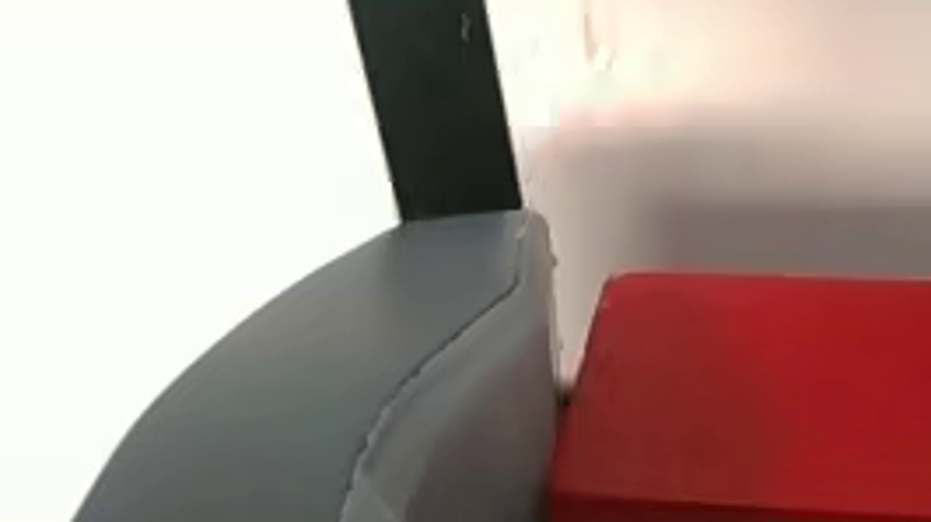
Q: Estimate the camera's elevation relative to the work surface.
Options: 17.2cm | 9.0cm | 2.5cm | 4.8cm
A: 17.2cm
